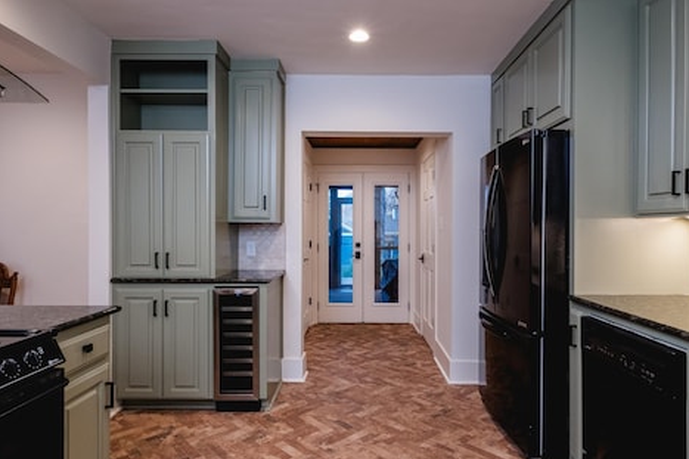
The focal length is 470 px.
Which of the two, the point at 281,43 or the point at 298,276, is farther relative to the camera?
the point at 298,276

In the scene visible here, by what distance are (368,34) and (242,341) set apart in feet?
7.24

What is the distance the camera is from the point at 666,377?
1668 millimetres

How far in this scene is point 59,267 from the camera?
406 cm

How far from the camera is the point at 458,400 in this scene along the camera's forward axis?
341 centimetres

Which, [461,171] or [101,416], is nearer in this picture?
[101,416]

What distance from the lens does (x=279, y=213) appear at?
3701 millimetres

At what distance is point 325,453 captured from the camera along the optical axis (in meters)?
2.64

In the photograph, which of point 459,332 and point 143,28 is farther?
point 459,332

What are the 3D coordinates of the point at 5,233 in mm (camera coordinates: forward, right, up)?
(4078, -2926, -34)

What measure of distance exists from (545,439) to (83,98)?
4.30m

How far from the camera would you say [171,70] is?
3.57m

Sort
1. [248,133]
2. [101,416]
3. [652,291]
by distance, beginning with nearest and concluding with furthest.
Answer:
[101,416] → [652,291] → [248,133]

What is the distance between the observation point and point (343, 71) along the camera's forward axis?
3736 millimetres

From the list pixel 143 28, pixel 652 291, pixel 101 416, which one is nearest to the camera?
pixel 101 416

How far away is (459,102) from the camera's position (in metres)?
3.80

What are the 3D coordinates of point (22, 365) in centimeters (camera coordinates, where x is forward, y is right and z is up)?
(147, -99, -42)

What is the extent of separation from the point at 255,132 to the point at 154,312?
1496mm

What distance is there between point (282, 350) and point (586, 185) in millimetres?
2603

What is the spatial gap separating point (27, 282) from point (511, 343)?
396cm

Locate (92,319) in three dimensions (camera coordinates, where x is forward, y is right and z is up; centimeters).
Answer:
(188, -100, -36)

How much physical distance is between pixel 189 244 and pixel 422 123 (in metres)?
2.05

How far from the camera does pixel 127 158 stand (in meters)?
3.25
